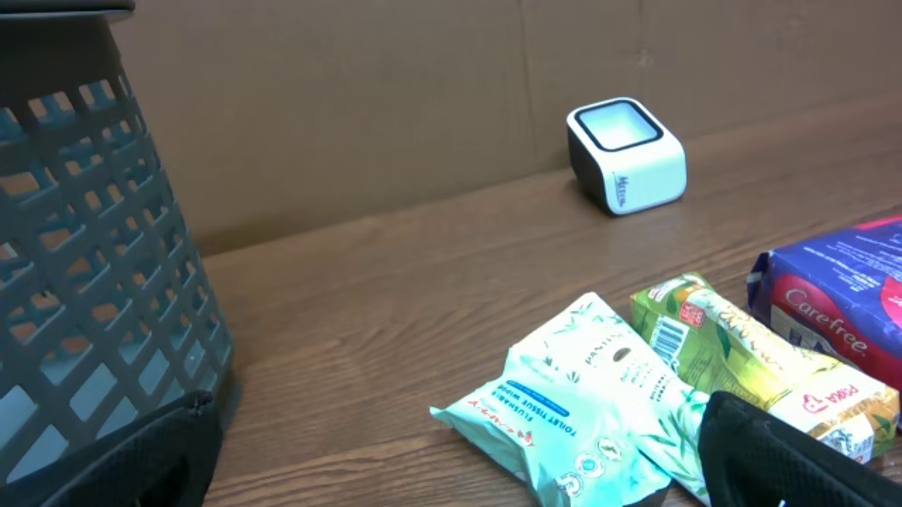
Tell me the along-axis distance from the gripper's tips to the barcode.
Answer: 16.6 cm
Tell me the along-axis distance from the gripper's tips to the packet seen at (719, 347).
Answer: 13.7 cm
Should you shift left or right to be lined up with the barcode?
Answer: right
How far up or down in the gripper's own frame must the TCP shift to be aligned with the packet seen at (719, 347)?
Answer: 8.8 cm down
